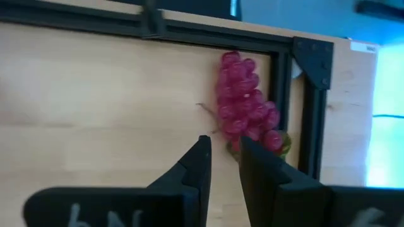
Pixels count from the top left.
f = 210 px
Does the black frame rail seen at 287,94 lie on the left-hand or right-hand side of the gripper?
I'm going with right.

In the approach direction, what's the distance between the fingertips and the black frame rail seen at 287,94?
About 0.15 m along the axis.

